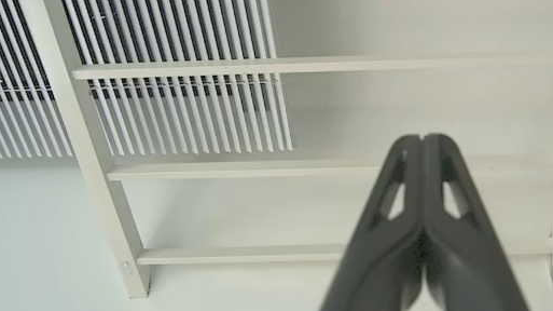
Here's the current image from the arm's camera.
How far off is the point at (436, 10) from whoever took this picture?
The point at (436, 10) lies at roughly 1.007 m from the camera.
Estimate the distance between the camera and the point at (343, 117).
Along the camera's viewing axis, the point at (343, 117) is 1.163 m out.
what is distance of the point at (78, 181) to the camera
From where the picture was taken, the point at (78, 181) is about 1.334 m away.
